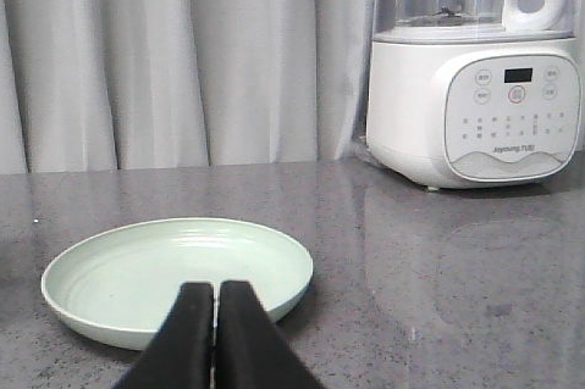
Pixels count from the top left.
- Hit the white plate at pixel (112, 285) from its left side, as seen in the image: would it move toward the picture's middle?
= yes
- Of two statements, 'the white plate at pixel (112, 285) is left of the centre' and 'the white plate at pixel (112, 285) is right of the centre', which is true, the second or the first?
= the first
